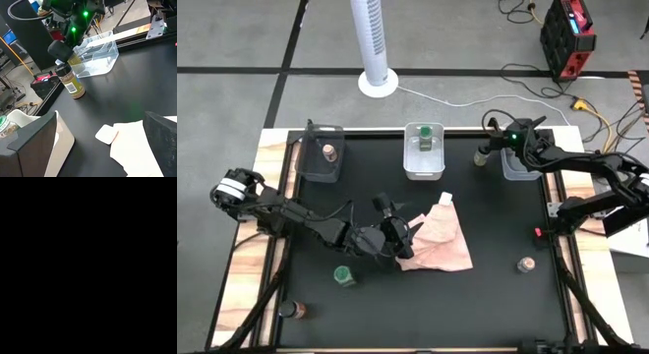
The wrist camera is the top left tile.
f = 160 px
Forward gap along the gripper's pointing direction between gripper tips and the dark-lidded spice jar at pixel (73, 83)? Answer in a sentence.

The forward distance from the fingertips along the approach axis to the dark-lidded spice jar at pixel (73, 83) is 32.8 cm.

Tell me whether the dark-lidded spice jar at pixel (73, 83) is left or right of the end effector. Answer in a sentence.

The side of the gripper that the dark-lidded spice jar at pixel (73, 83) is on is the left.

